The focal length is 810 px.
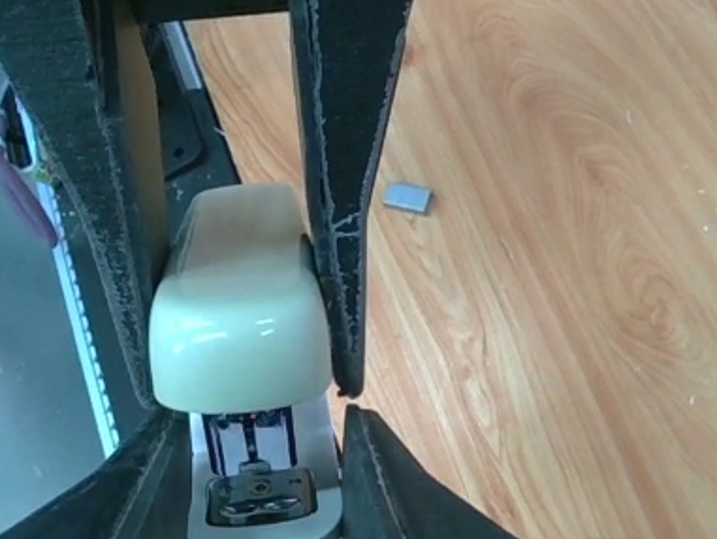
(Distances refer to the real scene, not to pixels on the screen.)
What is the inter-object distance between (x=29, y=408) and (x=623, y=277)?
13.53 inches

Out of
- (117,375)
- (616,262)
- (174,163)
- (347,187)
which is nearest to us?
(347,187)

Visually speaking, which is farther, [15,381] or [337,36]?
[15,381]

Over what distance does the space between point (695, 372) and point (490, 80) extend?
18.4 centimetres

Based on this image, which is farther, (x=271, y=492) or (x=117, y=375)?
(x=117, y=375)

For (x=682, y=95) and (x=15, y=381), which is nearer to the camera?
(x=682, y=95)

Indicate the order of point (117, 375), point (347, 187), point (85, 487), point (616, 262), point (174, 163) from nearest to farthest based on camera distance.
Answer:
1. point (85, 487)
2. point (347, 187)
3. point (616, 262)
4. point (117, 375)
5. point (174, 163)

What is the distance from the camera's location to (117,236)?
0.408 ft

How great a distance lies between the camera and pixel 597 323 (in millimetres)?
400

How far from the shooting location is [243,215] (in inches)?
6.02

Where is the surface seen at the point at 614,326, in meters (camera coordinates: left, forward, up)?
(-0.119, 0.397, -0.028)

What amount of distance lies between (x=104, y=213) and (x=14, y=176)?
0.446m

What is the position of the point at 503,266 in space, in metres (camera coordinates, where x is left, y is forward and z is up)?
(-0.072, 0.421, 0.001)

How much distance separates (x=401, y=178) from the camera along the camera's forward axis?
17.77 inches

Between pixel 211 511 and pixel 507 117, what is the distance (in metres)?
0.351

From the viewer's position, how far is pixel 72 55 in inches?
4.29

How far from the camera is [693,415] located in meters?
0.376

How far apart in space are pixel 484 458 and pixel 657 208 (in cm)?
14.6

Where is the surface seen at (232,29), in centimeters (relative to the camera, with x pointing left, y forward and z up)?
(8.1, 51.6, 15.1)

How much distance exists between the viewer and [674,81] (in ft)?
1.396

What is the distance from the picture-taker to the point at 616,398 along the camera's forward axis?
387mm

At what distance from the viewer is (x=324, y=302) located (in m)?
0.136

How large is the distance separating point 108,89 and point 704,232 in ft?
1.132
